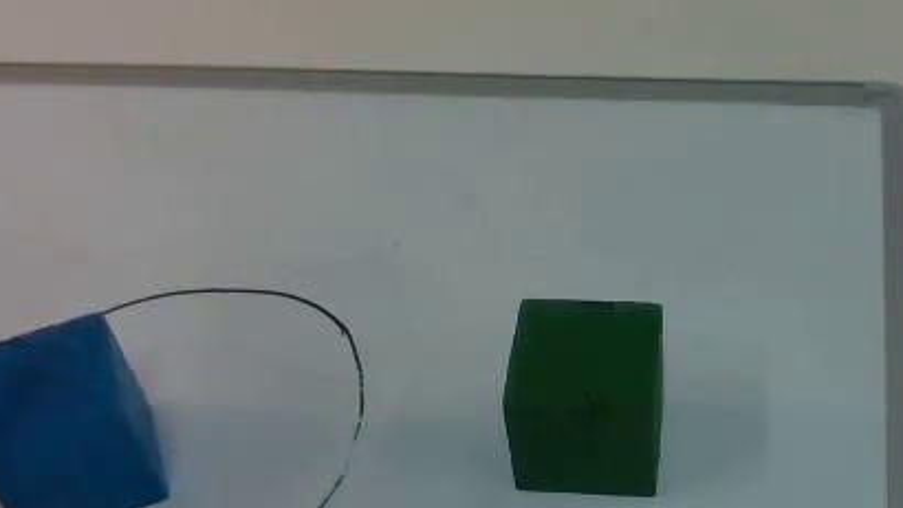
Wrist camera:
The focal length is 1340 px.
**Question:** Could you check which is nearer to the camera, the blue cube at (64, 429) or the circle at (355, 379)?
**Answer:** The blue cube.

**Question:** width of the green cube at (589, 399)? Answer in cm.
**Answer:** 5.1 centimetres.

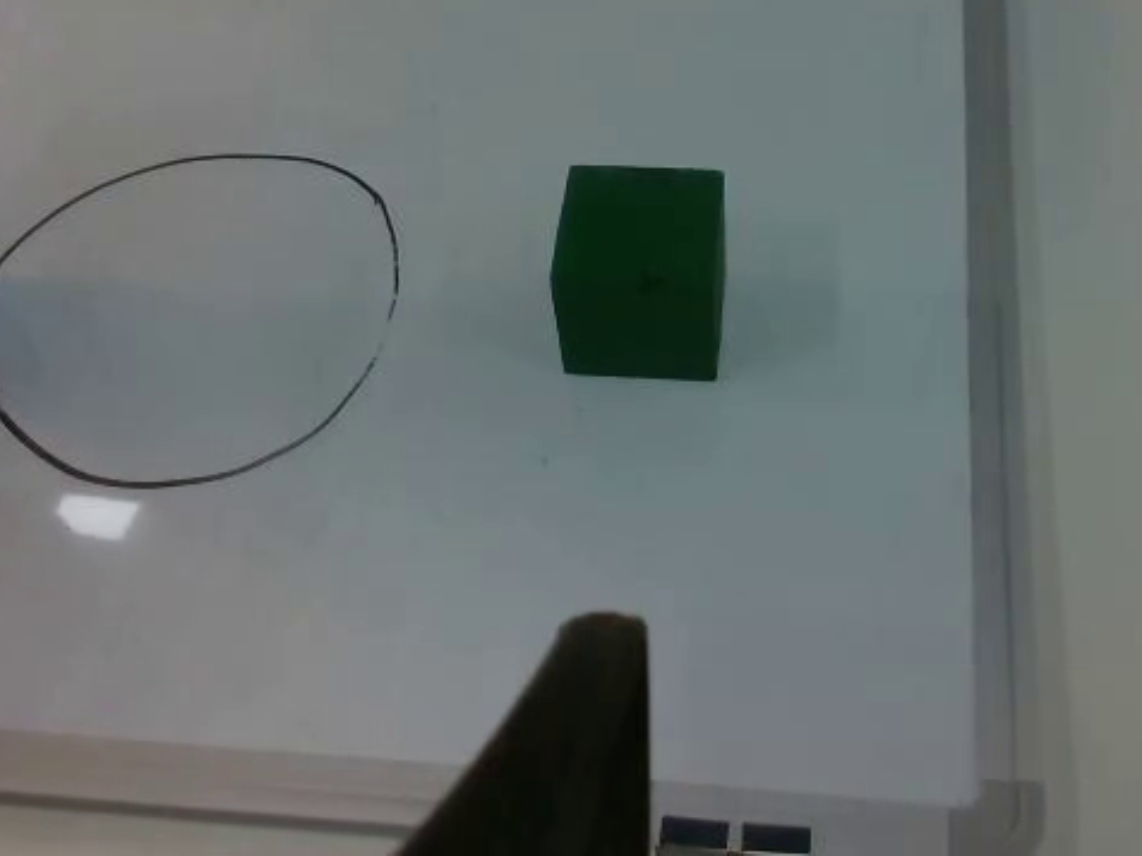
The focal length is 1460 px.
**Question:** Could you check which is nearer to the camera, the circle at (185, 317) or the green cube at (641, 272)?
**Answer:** The green cube.

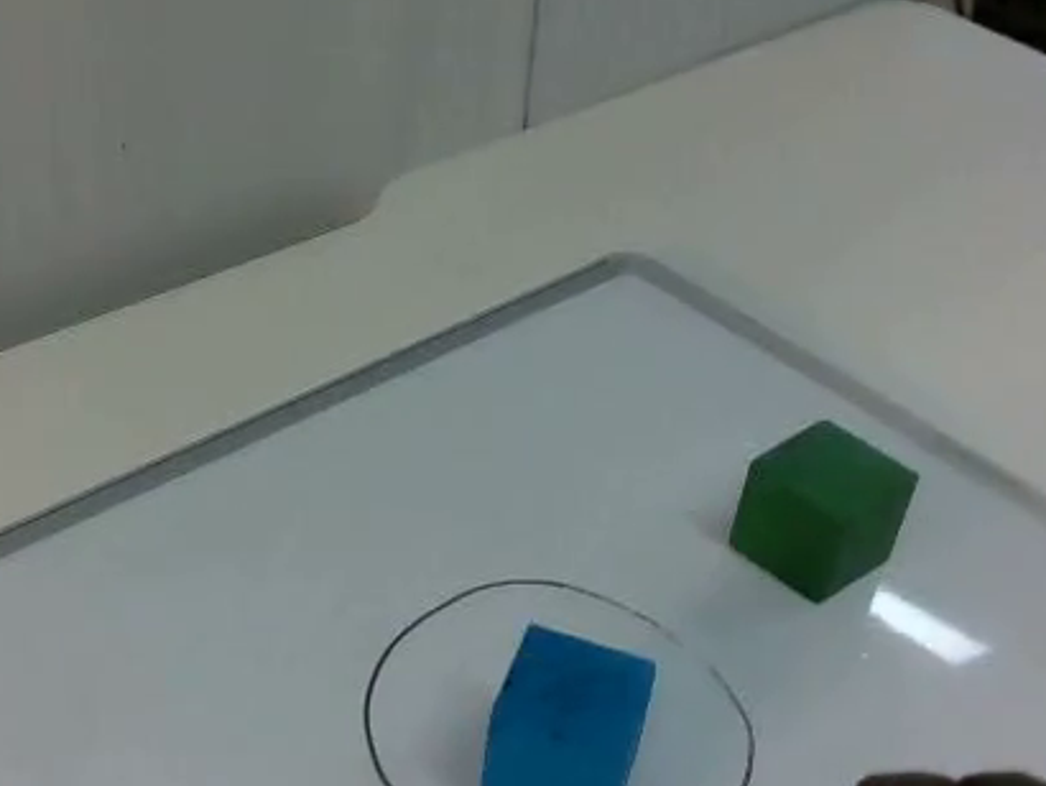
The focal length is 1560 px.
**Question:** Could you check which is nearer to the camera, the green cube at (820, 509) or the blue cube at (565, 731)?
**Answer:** The blue cube.

